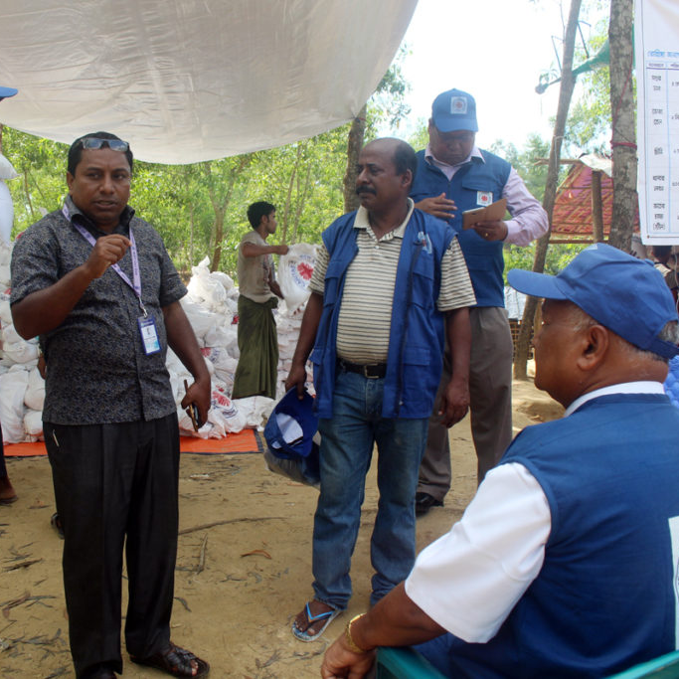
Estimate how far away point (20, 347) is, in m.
5.281
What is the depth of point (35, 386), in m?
5.078
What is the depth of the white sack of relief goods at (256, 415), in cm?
596.1
